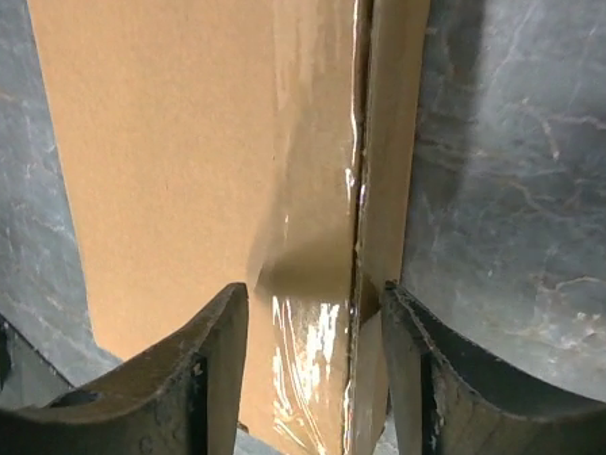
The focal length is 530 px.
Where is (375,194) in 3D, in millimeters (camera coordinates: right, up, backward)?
(18, 8, -128)

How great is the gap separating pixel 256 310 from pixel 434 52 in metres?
0.09

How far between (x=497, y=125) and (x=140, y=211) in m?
0.12

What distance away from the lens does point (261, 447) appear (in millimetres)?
251

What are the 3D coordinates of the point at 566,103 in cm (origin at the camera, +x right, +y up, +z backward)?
(6.2, 2.9, -12.2)

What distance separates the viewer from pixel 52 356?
35.6 centimetres

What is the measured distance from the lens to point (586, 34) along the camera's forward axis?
11.5 centimetres

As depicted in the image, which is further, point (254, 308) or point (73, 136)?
point (73, 136)

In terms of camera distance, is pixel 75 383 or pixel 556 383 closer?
pixel 556 383

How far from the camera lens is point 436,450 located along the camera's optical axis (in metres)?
0.08

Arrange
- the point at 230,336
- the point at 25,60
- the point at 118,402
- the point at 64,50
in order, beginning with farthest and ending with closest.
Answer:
the point at 25,60 > the point at 64,50 > the point at 230,336 > the point at 118,402

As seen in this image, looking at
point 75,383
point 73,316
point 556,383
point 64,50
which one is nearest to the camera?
point 556,383

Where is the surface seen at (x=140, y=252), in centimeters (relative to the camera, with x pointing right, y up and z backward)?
(-5.7, -0.9, -18.8)

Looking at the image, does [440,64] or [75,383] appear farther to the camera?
[75,383]

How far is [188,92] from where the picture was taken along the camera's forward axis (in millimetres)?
146

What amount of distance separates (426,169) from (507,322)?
1.99 inches

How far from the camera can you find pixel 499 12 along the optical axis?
0.12 m

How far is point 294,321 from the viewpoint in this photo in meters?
0.15

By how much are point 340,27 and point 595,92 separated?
0.06 m

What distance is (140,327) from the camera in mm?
207

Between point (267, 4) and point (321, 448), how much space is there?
0.13 meters

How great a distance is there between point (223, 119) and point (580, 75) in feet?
0.29

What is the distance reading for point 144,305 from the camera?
199mm
